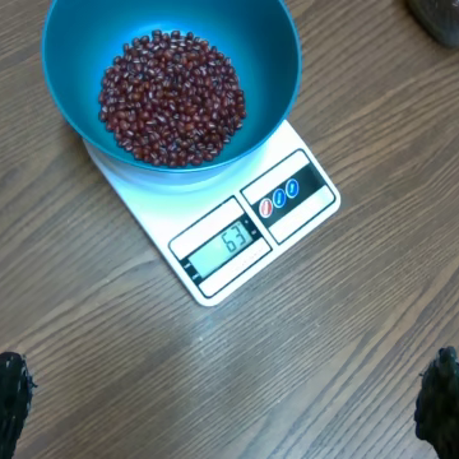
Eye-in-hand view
<question>how far is the blue bowl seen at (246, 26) off the gripper line vertically in the hand cam
I need it in millimetres.</question>
<answer>I'd say 74 mm up.</answer>
<question>100 mm forward along the gripper axis — would that still leave it short of the blue bowl?</question>
<answer>yes</answer>
<question>am i left of the blue bowl</question>
<answer>yes</answer>
<question>From where this photo was taken, how far away is the white scale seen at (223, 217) in millimetres?</question>
<answer>331 mm from the camera.</answer>
<question>What side-to-side motion aligns the claw with the white scale in millimetres?</question>
<answer>That's 7 mm left.</answer>
